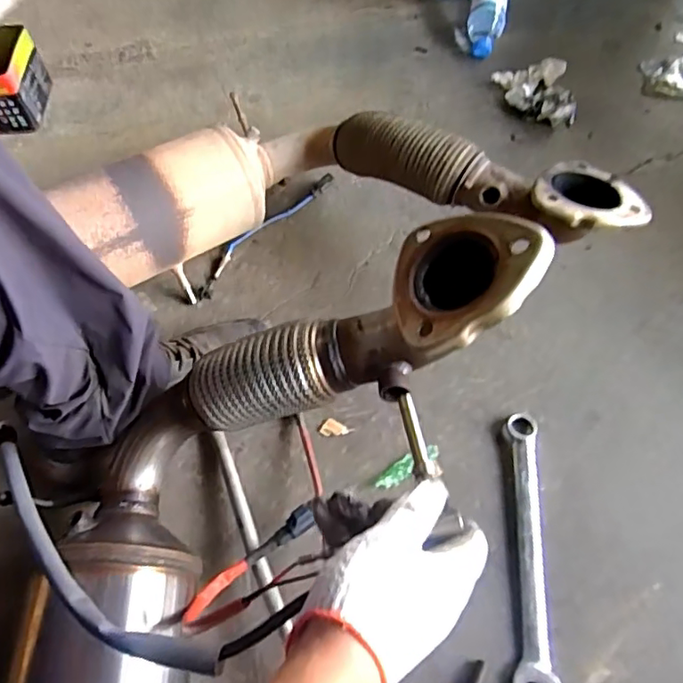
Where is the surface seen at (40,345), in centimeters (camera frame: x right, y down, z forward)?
(-23.1, 0.1, 43.0)

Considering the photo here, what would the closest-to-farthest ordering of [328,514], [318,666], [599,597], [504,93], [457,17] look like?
[318,666], [328,514], [599,597], [504,93], [457,17]

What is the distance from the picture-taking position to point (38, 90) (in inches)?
35.23

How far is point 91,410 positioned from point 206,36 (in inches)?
30.48

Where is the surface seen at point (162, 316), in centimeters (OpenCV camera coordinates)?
(-24.0, -3.6, 75.2)

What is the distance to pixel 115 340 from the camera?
1.699ft

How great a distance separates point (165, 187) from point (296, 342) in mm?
299

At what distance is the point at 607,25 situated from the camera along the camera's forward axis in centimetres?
99.0

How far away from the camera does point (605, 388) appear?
71.3 centimetres

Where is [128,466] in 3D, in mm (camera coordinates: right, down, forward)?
(-207, 117, 557)

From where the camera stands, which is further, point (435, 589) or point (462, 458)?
point (462, 458)

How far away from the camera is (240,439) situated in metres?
0.679

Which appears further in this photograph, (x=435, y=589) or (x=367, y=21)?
(x=367, y=21)

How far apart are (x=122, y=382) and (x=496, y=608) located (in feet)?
1.385

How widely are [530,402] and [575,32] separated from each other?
693mm

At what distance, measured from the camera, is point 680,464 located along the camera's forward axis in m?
0.677

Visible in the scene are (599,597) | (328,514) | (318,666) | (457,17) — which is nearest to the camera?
(318,666)

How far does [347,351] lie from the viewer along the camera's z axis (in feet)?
1.545

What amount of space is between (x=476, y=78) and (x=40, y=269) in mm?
768

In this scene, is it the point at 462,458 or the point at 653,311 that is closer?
the point at 462,458

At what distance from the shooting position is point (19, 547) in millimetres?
628

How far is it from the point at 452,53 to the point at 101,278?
778mm

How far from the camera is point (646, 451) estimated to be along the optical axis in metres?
0.682
